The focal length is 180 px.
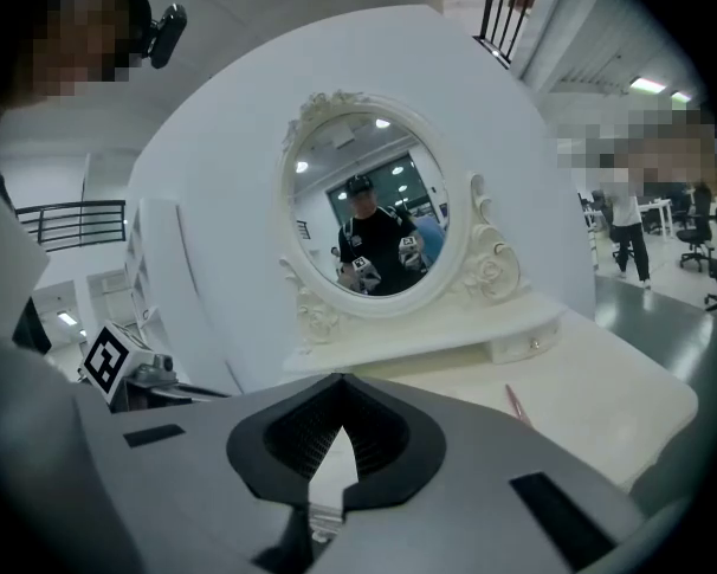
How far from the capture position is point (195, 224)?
0.728 meters

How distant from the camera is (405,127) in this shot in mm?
386

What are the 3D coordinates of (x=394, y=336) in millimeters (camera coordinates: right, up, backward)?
(101, -138, -485)

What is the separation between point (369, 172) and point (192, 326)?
3.667ft

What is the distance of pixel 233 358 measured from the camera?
2.704 feet

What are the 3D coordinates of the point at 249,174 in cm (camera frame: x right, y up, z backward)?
(-43.6, 45.8, -57.8)

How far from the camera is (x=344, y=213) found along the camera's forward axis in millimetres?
507

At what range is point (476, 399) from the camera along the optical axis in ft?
0.902

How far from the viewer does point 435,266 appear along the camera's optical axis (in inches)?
17.42

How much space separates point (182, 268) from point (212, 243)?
30.3 cm

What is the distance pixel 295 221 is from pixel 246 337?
599 mm

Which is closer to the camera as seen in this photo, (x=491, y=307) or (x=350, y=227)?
(x=491, y=307)

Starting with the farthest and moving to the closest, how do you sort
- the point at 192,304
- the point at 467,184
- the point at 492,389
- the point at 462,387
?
the point at 192,304
the point at 467,184
the point at 462,387
the point at 492,389

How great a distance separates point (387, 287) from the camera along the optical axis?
509mm

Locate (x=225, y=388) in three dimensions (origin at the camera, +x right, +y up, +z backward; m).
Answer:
(-0.764, -0.598, -0.800)

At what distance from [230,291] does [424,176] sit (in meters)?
0.891

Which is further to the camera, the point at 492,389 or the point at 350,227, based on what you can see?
the point at 350,227

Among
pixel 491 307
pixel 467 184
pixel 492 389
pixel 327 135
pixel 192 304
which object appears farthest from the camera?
pixel 192 304

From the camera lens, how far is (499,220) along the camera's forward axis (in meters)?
0.363

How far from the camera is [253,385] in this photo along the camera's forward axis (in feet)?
2.702

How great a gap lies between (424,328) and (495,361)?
0.193 metres

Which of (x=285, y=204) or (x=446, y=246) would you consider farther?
(x=285, y=204)

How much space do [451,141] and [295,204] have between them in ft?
1.596
